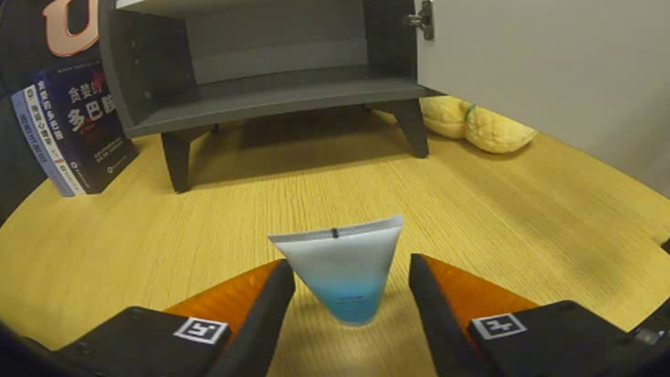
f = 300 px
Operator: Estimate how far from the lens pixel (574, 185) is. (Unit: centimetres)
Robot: 30.4 centimetres
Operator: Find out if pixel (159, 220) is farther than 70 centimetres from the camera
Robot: no
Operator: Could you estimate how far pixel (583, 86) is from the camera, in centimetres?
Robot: 13.1 centimetres
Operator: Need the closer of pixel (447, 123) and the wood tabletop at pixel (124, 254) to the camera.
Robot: the wood tabletop at pixel (124, 254)
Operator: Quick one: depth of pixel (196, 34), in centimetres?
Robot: 48.0 centimetres
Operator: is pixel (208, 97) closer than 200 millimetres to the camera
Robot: no
